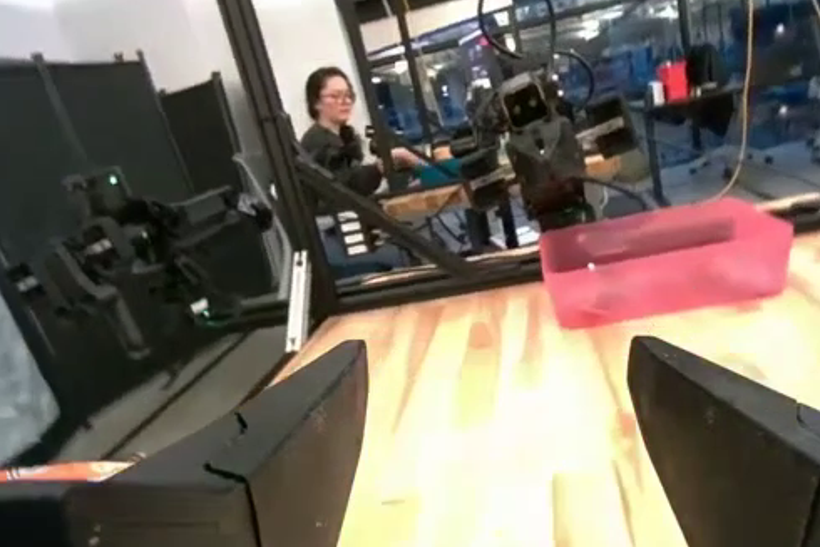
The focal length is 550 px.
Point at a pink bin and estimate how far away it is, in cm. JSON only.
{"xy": [675, 260], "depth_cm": 55.1}
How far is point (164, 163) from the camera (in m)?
3.46
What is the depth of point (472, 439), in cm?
44.3
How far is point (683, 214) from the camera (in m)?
0.71
